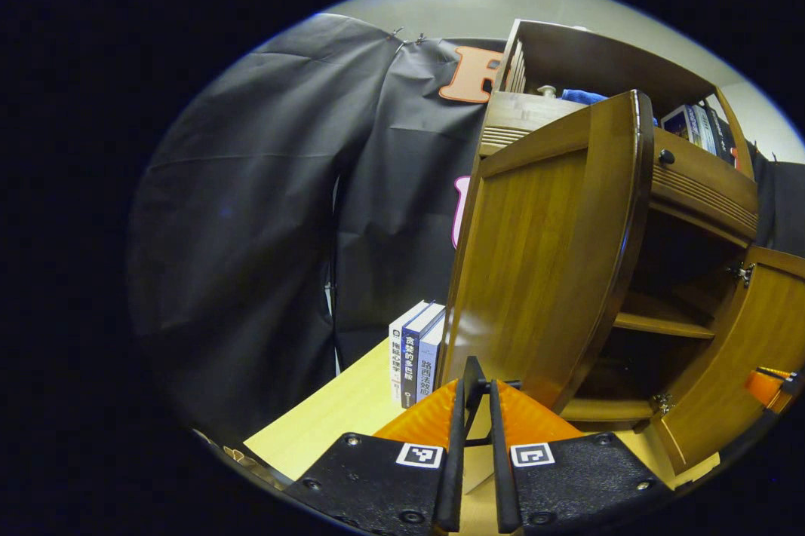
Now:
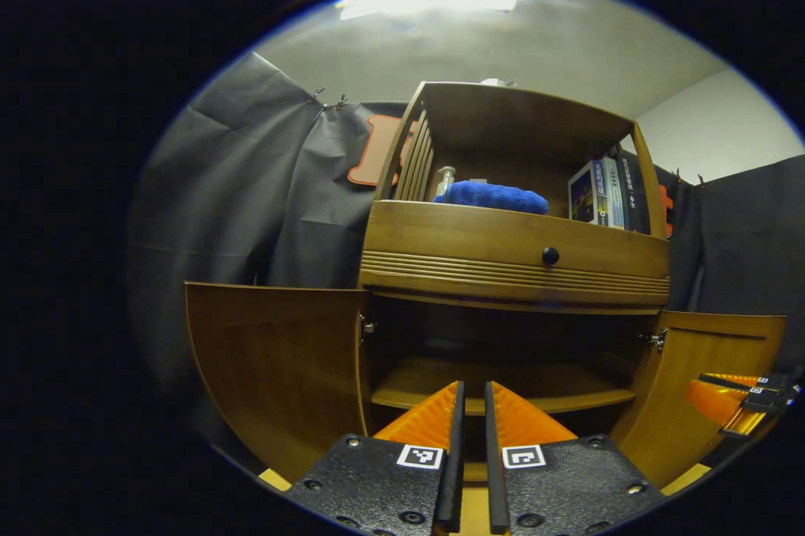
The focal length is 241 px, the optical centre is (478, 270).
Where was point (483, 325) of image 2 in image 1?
hidden
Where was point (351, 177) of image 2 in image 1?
[443, 94]
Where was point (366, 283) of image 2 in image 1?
[486, 154]
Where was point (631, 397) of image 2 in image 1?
[710, 336]
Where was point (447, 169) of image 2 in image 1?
[547, 88]
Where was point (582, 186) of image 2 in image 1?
[676, 124]
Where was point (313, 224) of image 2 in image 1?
[404, 131]
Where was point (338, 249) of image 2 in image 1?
[429, 152]
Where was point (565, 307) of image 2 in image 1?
[677, 210]
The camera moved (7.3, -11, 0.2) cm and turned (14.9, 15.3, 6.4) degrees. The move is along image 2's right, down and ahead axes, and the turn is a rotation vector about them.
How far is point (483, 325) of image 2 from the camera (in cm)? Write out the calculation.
In image 1: hidden, so can't triangulate
Estimated depth: about 62.0 cm
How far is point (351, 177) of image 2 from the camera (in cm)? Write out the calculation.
In image 1: (443, 94)
Lens distortion: too large to triangulate
Estimated depth: about 65.4 cm
